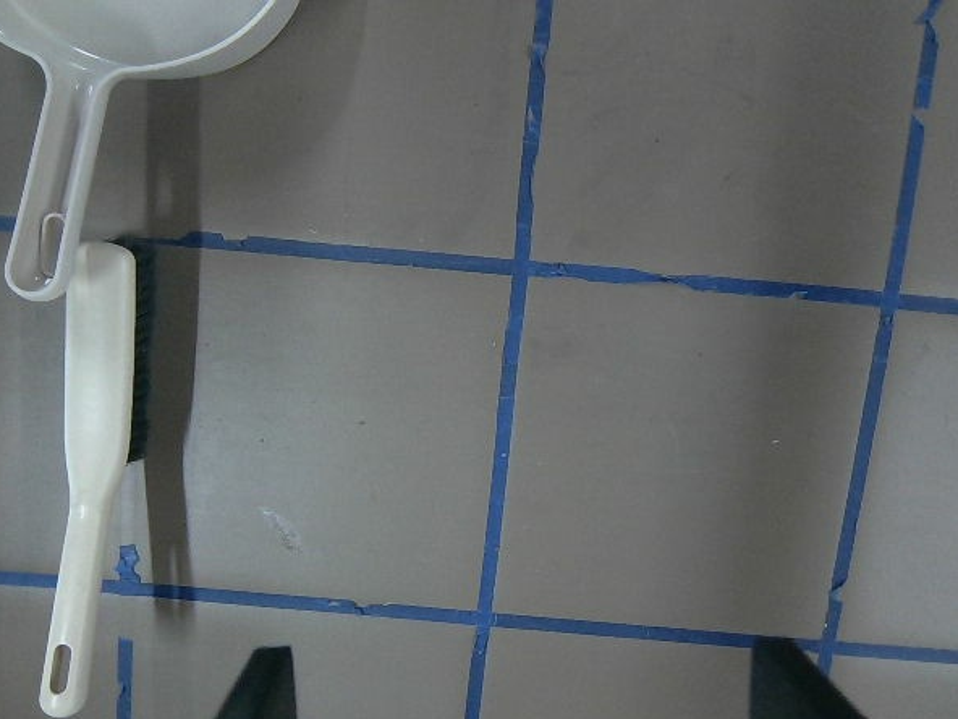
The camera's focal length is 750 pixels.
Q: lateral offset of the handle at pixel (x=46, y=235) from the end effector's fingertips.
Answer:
0.235 m to the left
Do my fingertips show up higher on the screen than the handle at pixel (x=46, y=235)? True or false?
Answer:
False
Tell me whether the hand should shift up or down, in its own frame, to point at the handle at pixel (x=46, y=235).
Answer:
Up
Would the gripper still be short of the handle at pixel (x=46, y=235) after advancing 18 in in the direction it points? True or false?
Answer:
False
